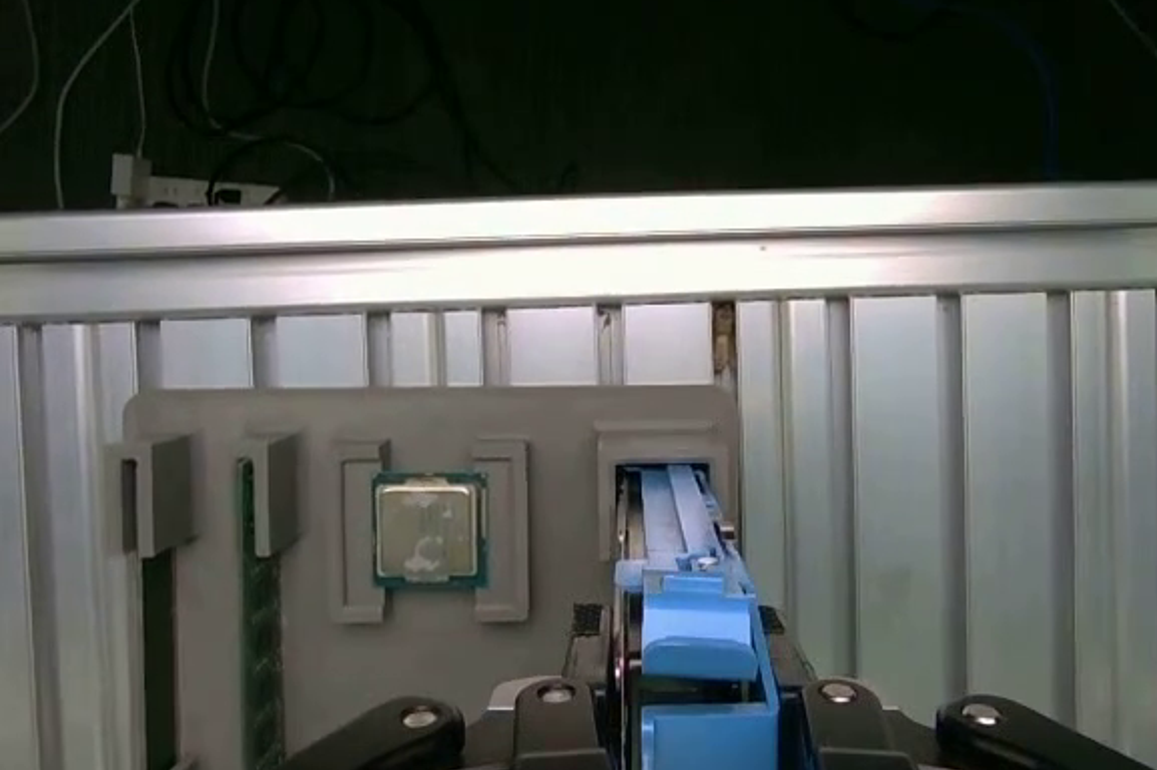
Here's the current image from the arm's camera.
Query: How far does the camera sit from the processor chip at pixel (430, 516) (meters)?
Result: 0.254 m.
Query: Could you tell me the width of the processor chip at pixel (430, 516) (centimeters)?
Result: 3.5 cm.
